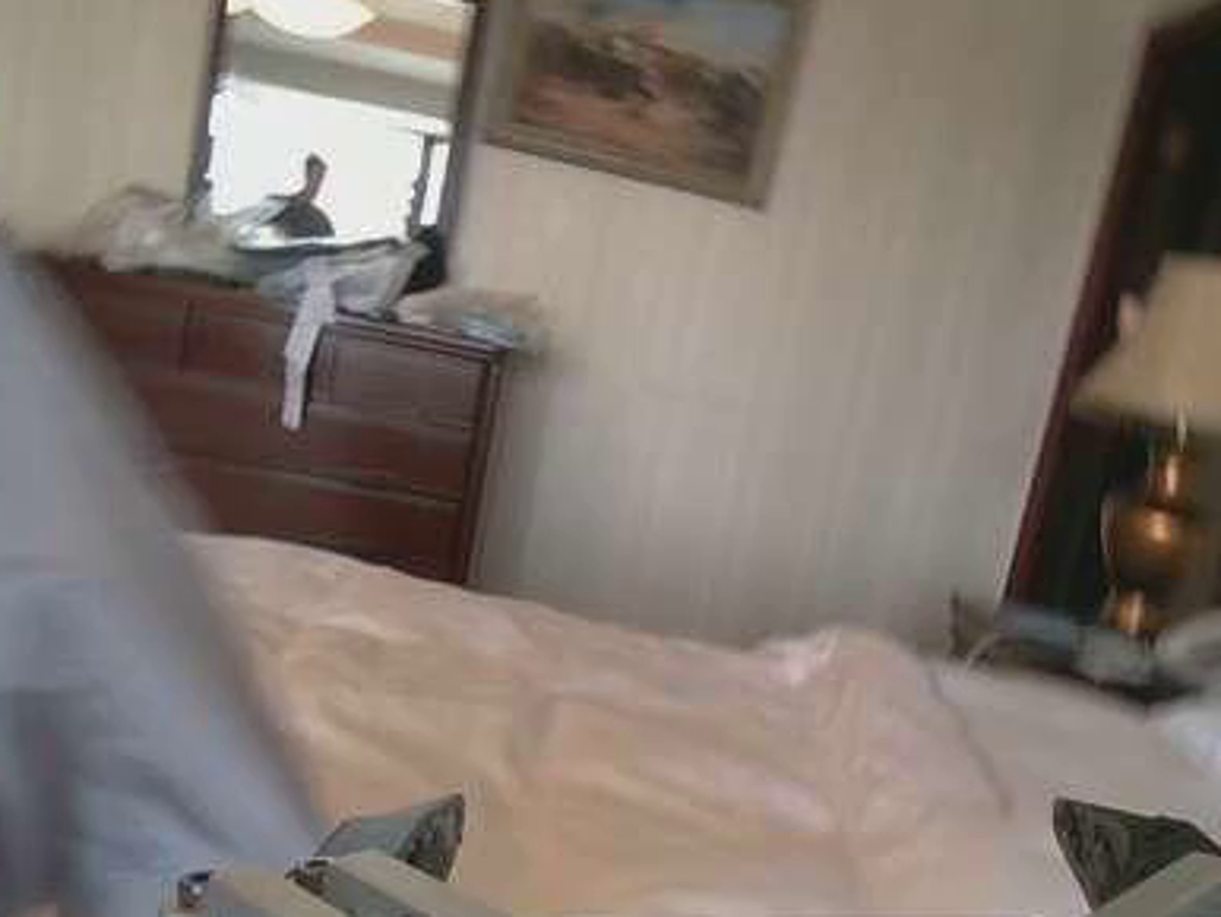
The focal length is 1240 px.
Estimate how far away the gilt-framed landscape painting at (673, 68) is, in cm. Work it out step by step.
True span ≈ 82.0 cm
Opposite edges: (501, 26), (790, 98)
Span in pixels = √((790 - 501)² + (98 - 26)²) = 298 px
Distance = focal length · true span / span in pixels = 1240 · 82.0 / 298 = 341.2 cm
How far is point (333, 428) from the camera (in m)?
3.063
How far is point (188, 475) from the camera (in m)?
3.058
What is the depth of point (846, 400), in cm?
367.0
